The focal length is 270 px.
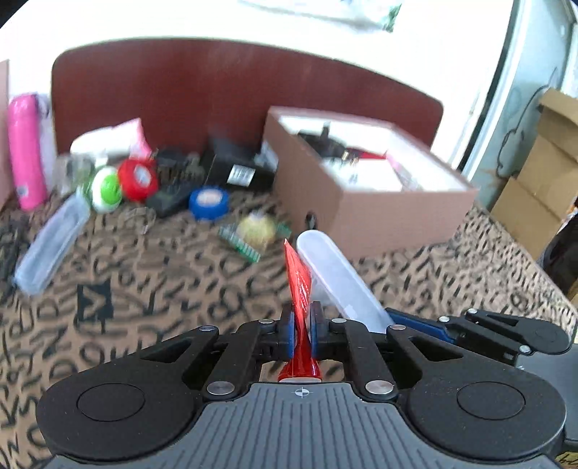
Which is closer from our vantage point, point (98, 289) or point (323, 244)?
point (323, 244)

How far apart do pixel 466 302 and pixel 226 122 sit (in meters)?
0.490

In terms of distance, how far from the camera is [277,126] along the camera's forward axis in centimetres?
39.5

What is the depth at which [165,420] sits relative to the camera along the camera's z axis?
0.146ft

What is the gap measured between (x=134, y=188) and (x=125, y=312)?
0.630ft

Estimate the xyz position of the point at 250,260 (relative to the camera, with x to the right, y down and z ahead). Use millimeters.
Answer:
(-58, 18, 319)

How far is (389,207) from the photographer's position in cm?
30.8

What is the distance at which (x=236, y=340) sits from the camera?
8.6 centimetres

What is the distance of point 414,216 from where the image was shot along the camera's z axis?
0.346 metres

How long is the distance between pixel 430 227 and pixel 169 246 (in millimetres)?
376

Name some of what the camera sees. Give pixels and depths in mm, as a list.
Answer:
- patterned desk [145, 281]: 254 mm
- red tube [299, 285]: 155 mm
- blue tape roll [210, 203]: 358 mm

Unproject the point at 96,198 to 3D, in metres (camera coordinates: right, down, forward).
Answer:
(-0.279, -0.064, 0.292)

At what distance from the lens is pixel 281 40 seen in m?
0.379

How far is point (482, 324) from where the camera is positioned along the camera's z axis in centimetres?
15.2

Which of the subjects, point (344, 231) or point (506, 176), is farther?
point (506, 176)

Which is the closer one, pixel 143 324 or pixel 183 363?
pixel 183 363

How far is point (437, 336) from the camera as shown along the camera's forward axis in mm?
153

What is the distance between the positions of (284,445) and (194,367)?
0.131ft
